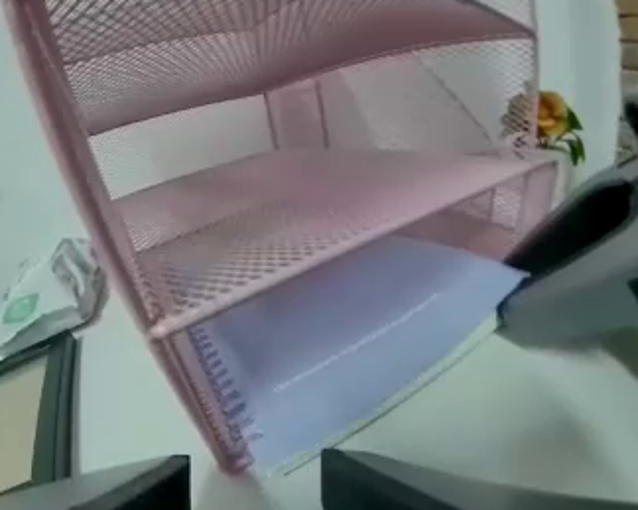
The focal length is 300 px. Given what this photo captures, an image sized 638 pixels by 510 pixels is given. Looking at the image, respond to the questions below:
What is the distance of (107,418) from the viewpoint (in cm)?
11.8

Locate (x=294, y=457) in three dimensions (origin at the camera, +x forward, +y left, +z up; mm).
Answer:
(100, 7, -80)

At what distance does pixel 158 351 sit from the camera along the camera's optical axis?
0.204 ft

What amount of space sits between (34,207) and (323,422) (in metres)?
0.511

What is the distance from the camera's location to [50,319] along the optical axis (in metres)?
0.174

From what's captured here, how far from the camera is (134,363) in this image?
0.517 ft

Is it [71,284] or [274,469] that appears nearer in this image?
[274,469]

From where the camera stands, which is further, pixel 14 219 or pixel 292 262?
pixel 14 219

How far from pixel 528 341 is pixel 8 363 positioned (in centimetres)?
36.1

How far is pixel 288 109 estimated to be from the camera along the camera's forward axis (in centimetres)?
41.6

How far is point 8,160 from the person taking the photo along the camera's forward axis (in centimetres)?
29.8

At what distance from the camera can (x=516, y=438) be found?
10.3 cm

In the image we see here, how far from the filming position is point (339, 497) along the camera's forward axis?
7.0cm

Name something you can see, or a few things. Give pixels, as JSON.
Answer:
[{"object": "notebook", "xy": [361, 335]}]

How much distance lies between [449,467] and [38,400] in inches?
8.90

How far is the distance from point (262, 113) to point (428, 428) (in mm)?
403

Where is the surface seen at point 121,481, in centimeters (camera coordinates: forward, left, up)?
(4.8, 4.6, -5.4)

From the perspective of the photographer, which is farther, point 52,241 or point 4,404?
point 52,241
